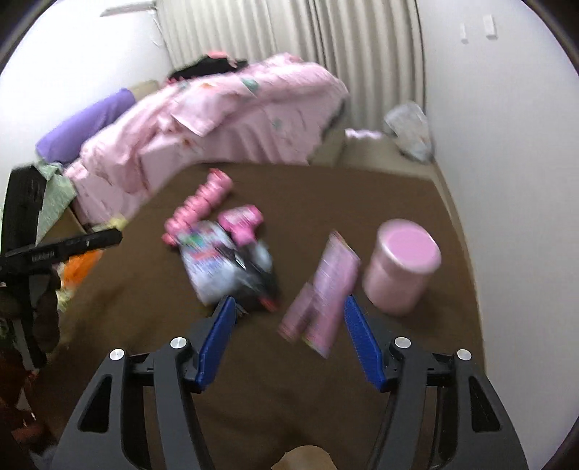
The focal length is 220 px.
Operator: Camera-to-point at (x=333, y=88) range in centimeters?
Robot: About 100.6 cm.
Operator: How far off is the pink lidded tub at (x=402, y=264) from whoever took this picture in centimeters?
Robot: About 14.8 cm.
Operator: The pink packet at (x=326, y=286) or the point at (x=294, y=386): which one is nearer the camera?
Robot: The point at (x=294, y=386).
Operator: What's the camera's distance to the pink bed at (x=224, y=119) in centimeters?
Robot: About 41.9 cm.
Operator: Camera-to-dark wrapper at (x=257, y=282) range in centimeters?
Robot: About 20.6 cm.
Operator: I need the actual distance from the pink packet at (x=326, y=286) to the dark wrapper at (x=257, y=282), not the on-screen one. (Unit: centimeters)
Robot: About 6.4 cm.
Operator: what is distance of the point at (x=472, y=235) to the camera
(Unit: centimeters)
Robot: About 70.1 cm.
